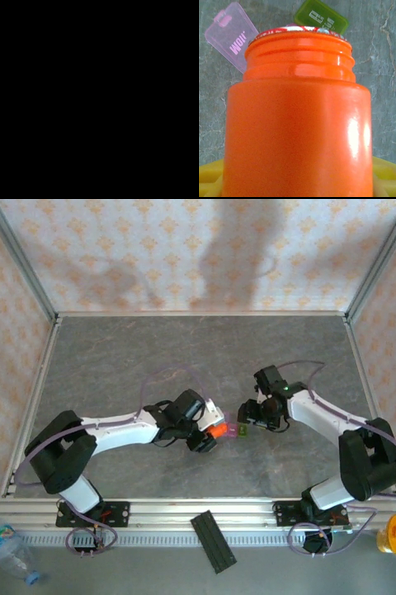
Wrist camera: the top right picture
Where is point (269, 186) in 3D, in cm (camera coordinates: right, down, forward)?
(-0.8, 2.7, 4.9)

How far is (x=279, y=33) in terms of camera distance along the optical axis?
5.6 centimetres

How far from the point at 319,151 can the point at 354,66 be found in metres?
0.12

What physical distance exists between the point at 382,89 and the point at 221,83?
5.75 inches

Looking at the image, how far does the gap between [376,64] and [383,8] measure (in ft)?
0.21

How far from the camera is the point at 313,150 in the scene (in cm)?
4.9

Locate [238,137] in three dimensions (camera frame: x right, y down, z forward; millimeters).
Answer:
(-20, 13, 54)

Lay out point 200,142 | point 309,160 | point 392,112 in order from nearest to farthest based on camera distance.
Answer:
point 309,160 → point 200,142 → point 392,112

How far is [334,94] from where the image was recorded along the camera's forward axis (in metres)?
0.05

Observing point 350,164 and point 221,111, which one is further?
point 221,111

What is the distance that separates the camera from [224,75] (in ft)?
0.44

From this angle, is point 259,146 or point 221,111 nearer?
point 259,146

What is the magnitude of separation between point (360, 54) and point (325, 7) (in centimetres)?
5.5

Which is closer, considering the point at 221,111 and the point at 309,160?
the point at 309,160

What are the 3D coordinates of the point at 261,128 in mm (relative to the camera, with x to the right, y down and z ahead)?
(-11, 9, 51)

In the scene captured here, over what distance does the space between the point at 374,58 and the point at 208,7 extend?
16.1 cm

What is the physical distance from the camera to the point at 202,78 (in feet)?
0.43

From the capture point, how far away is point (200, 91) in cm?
13.0

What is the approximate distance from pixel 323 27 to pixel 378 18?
0.08 metres

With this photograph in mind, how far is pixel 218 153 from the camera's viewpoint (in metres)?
0.13

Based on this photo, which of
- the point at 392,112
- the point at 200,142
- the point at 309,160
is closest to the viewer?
the point at 309,160

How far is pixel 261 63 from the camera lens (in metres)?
0.06

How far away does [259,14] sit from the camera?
0.15 m
